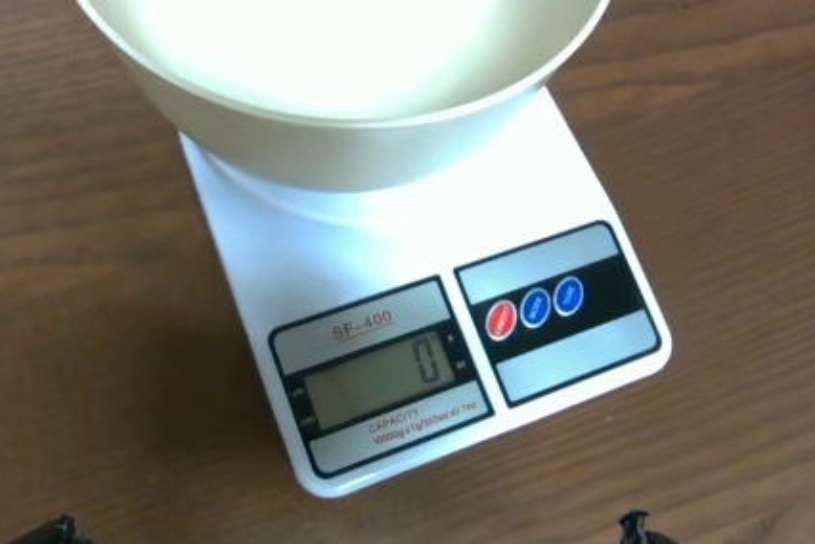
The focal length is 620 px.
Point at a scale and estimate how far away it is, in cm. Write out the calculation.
Pixel: (444, 299)
Opposite edges: (243, 323), (605, 192)
Span in pixels = √((605 − 243)² + (323 − 192)²) = 385 px
True span ≈ 15.1 cm
Depth = focal length × true span ÷ span in pixels = 620 × 15.1 ÷ 385 = 24.3 cm
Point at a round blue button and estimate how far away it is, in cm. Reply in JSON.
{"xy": [569, 294], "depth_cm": 23.6}
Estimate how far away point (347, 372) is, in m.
0.221
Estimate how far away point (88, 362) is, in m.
0.233
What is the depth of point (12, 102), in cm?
26.6
